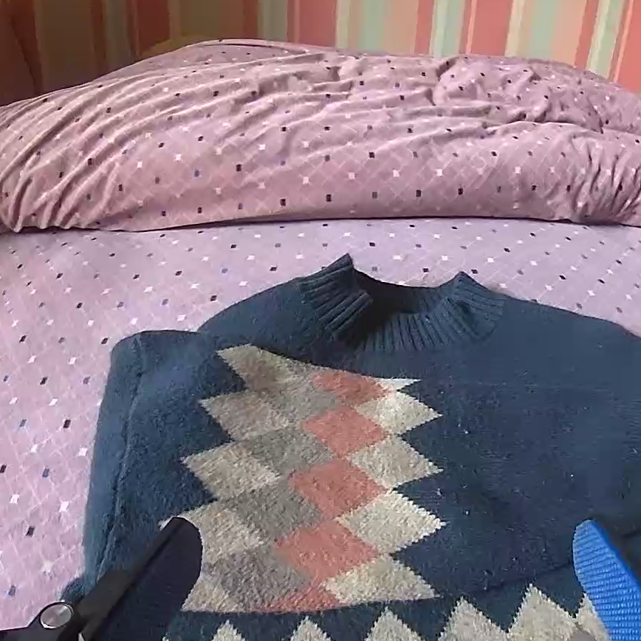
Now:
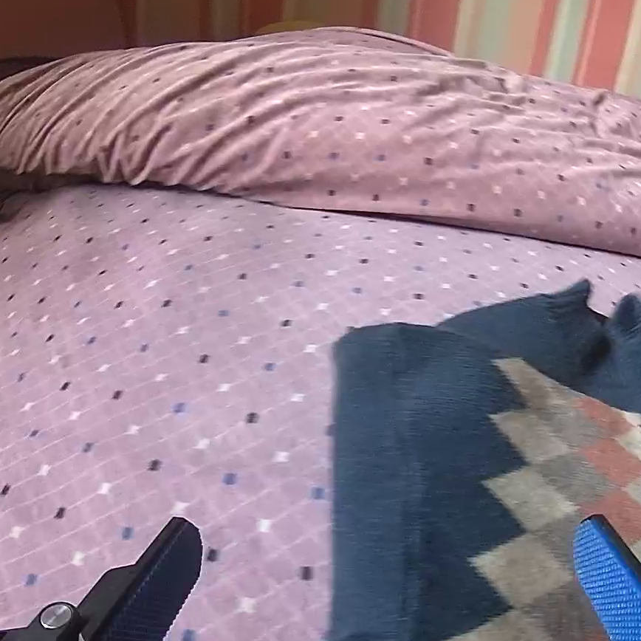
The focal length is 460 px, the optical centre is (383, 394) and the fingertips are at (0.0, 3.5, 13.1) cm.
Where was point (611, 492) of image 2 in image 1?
[329, 461]
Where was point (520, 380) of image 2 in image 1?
[245, 365]
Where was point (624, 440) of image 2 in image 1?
[366, 407]
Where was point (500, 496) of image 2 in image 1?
[194, 469]
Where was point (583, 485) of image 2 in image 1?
[295, 456]
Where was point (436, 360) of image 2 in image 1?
[169, 359]
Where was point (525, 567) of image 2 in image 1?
[210, 531]
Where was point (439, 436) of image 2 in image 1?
[151, 422]
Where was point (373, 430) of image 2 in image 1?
[112, 422]
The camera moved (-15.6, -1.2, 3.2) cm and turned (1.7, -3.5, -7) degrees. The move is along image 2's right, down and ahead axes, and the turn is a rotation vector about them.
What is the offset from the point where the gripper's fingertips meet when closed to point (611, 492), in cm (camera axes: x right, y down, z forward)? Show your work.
In image 1: (329, 461)
Lens distortion: too large to triangulate
Estimated depth ≈ 23.9 cm
Right of the camera ≈ 13.2 cm
Down from the camera ≈ 5.7 cm
Offset = (right, down, depth) − fingertips = (13.2, 5.7, 23.9) − (0.0, 3.5, 13.1) = (13.2, 2.2, 10.8) cm
Would closing now pinch that exact spot? no
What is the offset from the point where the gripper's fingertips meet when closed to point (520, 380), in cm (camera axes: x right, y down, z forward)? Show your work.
In image 1: (245, 365)
Lens distortion: small
With the camera's turn undone = (245, 365) rotated by (-1.7, 3.5, 7) degrees = (279, 364)
Parallax in x = 279 − 520 = -241 px
Pixels from centre = 279 − 383 = -104 px
Depth = (focal length × move right − pixels from centre × move ahead) / parallax = (460 × (-15.6) − (-104) × 3.2) / (-241) = (-7176 − (-332.8)) / (-241) = -6843.2 / (-241) = 28.4 cm
Right of the camera ≈ 8.7 cm
Down from the camera ≈ -0.9 cm
Offset = (right, down, depth) − fingertips = (8.7, -0.9, 28.4) − (0.0, 3.5, 13.1) = (8.7, -4.4, 15.3) cm
Would closing now pinch that exact spot? no
